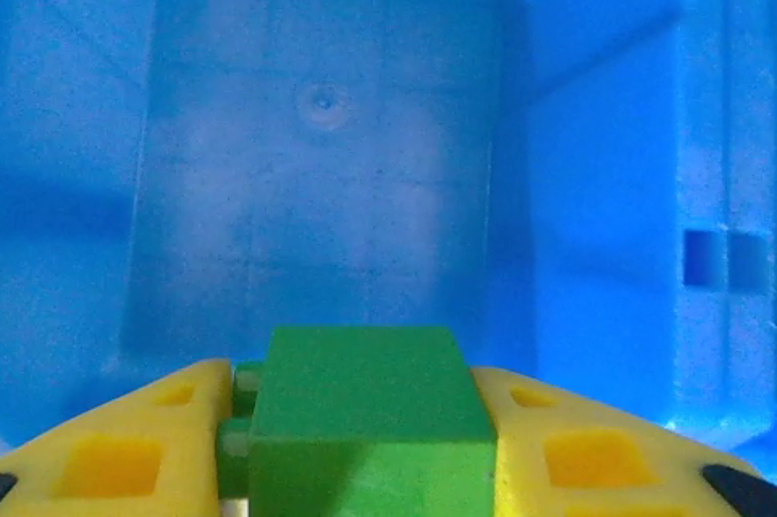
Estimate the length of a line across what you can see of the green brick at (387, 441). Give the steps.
Physical size ≈ 2.7 cm
Edge pixels: (247, 441), (496, 441)
Size in the image = 496 − 247 = 249 px
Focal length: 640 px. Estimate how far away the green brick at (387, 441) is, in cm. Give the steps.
Distance = focal length × physical size / size in the image = 640 × 2.7 / 249 = 6.9 cm
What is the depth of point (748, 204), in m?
0.123
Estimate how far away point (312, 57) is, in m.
0.227
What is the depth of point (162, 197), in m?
0.217
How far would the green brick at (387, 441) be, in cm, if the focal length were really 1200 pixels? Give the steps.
Distance = focal length × physical size / size in the image = 1200 × 2.7 / 249 = 13.0 cm
